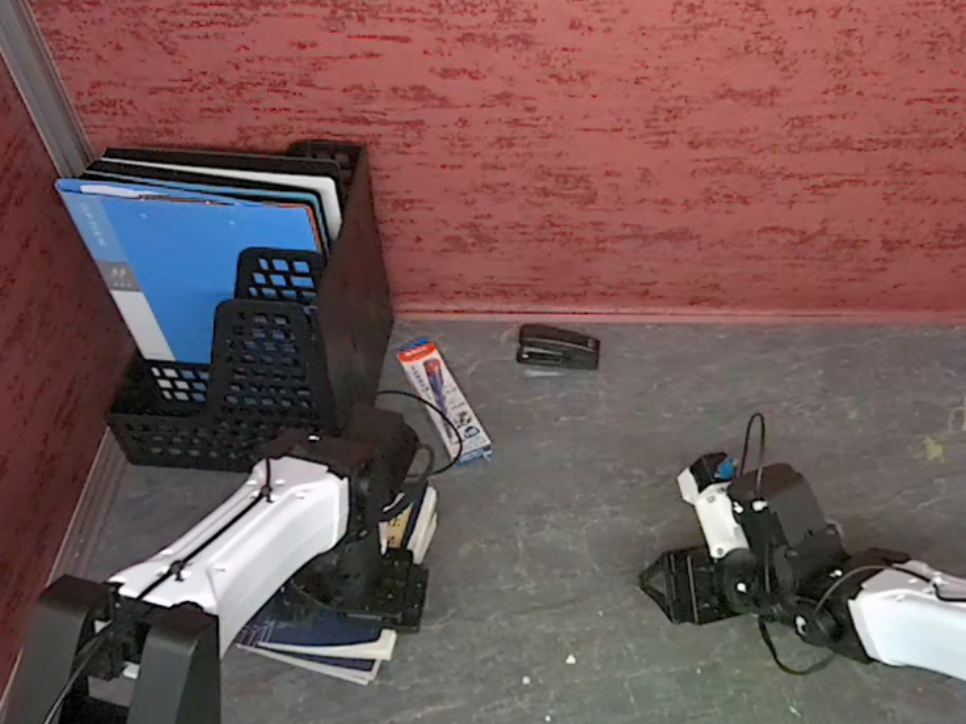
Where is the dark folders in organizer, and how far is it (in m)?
(190, 170), 0.926 m
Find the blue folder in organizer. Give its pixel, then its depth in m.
(169, 259), 0.940 m
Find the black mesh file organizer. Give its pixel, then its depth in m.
(307, 334), 0.882 m
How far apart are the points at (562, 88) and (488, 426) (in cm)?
39.0
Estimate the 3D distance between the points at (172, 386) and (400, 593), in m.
0.47
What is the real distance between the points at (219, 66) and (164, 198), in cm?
18.7
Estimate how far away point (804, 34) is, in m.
0.95
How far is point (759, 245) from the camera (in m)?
1.17
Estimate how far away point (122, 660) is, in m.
0.51
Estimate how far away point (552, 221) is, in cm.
114.3
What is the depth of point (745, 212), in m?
1.13
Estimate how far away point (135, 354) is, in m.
1.07
